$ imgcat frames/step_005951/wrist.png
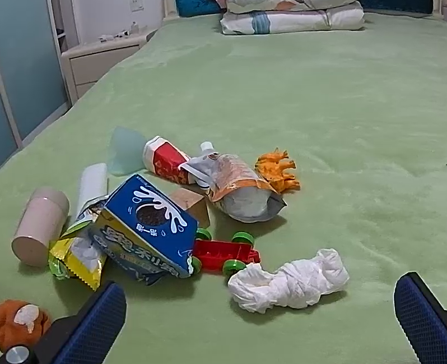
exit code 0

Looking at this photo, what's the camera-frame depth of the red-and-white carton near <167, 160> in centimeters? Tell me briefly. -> It's about 41.8 centimetres away.
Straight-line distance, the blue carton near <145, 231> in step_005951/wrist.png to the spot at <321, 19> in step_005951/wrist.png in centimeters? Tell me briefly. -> It's about 144.3 centimetres.
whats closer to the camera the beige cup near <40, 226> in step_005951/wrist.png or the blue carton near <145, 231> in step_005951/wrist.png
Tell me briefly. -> The blue carton is nearer.
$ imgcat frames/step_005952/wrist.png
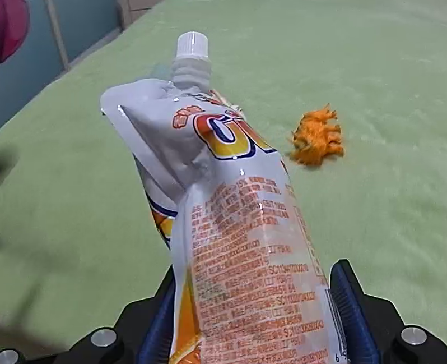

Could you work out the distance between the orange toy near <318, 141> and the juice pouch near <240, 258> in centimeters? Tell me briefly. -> It comes to 25.3 centimetres.
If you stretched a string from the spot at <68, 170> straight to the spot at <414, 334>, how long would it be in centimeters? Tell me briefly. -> 36.6 centimetres or so.
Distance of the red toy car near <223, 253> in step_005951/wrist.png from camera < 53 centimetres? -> yes
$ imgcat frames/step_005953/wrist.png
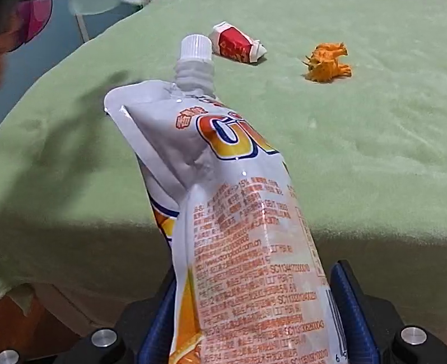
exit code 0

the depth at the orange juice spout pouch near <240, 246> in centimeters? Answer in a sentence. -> The orange juice spout pouch near <240, 246> sits about 9.5 centimetres away.
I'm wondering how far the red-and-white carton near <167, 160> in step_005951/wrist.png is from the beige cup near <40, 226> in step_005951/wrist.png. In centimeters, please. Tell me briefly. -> roughly 17.4 centimetres
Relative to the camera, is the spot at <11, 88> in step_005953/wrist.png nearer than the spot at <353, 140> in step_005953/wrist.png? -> no
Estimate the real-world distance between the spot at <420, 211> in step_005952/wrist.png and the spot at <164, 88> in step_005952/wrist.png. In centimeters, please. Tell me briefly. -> Best guess: 23.8 centimetres.
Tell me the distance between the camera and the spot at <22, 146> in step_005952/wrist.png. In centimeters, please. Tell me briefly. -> 40.6 centimetres from the camera.
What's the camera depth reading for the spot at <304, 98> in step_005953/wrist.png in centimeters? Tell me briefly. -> It's about 34.2 centimetres away.
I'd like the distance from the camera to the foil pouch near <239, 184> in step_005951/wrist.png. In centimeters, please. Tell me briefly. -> Roughly 29.5 centimetres from the viewpoint.
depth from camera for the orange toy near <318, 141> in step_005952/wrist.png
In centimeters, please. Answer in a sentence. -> The camera is 32.2 centimetres from the orange toy near <318, 141> in step_005952/wrist.png.
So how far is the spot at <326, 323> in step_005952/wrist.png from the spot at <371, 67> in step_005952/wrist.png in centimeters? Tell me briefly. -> Approximately 50.9 centimetres.
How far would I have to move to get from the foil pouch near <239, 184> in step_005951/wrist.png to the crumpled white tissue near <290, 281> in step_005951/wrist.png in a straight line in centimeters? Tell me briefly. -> About 9.5 centimetres.
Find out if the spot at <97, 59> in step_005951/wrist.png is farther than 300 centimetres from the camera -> no
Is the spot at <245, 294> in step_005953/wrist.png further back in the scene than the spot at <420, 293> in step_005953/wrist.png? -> no
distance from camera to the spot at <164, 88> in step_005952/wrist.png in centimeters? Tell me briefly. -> The spot at <164, 88> in step_005952/wrist.png sits about 13.9 centimetres away.
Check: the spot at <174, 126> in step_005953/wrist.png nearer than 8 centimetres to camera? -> no
